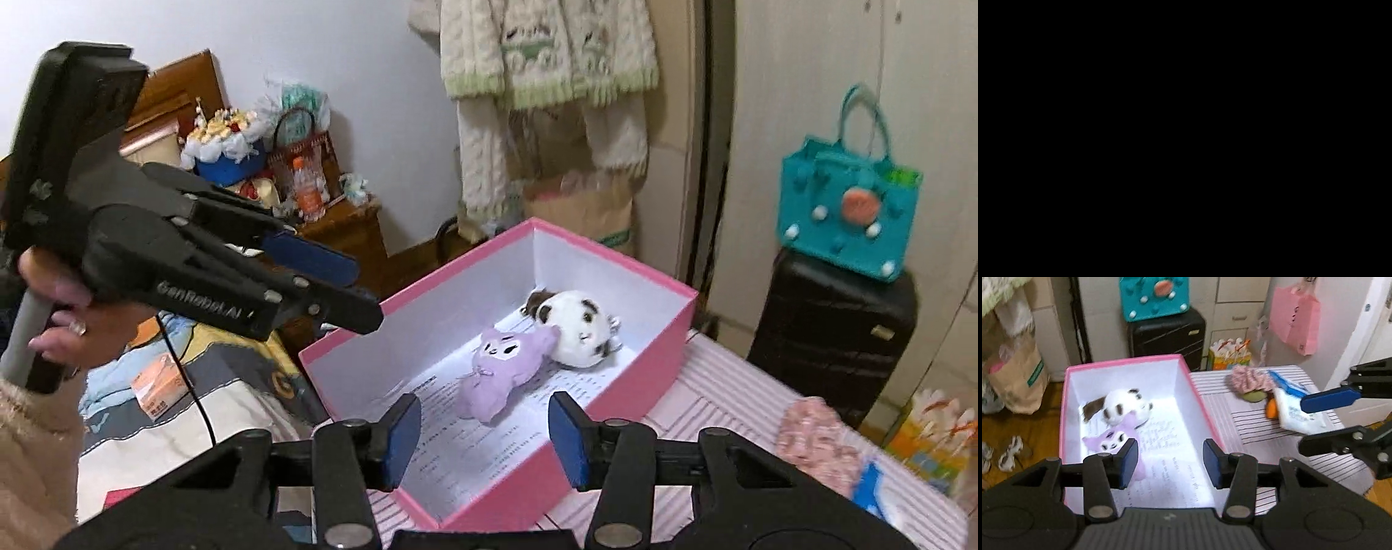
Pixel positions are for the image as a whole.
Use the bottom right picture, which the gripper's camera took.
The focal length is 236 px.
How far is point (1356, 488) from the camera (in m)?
0.330
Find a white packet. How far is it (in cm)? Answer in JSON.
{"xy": [1296, 415], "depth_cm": 41.3}
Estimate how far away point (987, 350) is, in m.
1.052
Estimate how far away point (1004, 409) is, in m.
1.279
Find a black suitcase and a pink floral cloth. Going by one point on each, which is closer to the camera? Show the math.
Black suitcase: pixel (1166, 338), depth ≈ 103.4 cm
Pink floral cloth: pixel (1248, 380), depth ≈ 45.5 cm
Depths: 45.5 < 103.4
Closer: pink floral cloth
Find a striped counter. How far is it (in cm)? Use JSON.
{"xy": [1259, 421], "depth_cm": 46.0}
